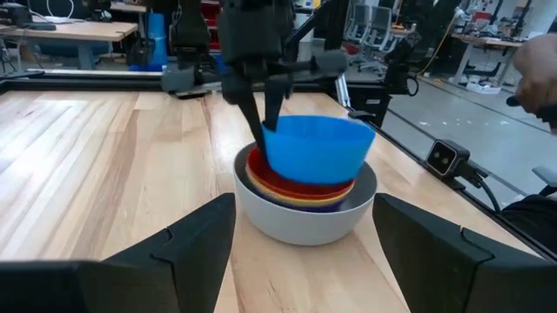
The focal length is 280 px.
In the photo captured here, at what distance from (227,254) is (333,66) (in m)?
0.23

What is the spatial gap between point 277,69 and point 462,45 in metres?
5.24

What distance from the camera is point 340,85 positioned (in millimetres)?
733

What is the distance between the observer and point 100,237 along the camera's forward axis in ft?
0.88

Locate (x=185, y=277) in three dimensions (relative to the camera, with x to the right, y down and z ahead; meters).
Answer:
(-0.022, 0.028, 0.065)

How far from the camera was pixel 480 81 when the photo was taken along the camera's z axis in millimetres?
4421

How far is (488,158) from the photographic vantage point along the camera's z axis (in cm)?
247.9

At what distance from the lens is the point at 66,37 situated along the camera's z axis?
170.5cm

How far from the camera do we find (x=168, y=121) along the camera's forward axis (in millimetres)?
522

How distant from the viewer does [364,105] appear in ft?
2.76

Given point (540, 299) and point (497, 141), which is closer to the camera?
point (540, 299)

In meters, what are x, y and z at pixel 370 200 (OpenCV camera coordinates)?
(0.085, 0.040, 0.269)

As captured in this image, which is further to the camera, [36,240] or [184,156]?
[184,156]

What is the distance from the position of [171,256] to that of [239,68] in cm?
22.5

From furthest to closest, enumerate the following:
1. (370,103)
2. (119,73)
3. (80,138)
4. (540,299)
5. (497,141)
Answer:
(497,141) > (370,103) > (119,73) > (80,138) > (540,299)

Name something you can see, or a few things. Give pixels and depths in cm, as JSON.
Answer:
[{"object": "yellow bowl", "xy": [300, 201], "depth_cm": 25.7}, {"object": "grey bowl", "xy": [305, 218], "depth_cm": 25.3}, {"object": "light blue bowl", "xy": [315, 148], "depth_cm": 23.9}, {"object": "dark blue bowl", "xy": [327, 208], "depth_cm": 26.5}]

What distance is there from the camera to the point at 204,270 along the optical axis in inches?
3.00

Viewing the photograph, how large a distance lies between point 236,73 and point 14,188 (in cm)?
28.8
